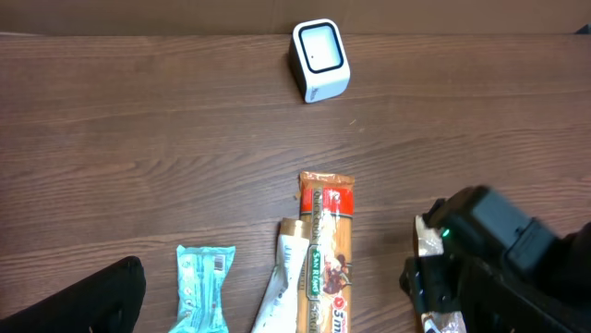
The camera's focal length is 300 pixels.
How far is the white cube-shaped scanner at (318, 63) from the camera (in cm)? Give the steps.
True span ≈ 13.9 cm
Endpoints: (306, 22), (328, 98)
Span in the image = sqrt((328 - 306)^2 + (98 - 22)^2) = 79 px
Distance = focal length * true span / span in the image = 300 * 13.9 / 79 = 52.8 cm
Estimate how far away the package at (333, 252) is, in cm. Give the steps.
True span ≈ 7.1 cm
Endpoints: (307, 252), (351, 253)
Span in the image = sqrt((351 - 307)^2 + (253 - 252)^2) = 44 px
Distance = focal length * true span / span in the image = 300 * 7.1 / 44 = 48.4 cm
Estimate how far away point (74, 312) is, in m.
0.067
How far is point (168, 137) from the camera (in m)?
0.515
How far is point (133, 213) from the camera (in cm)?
46.8
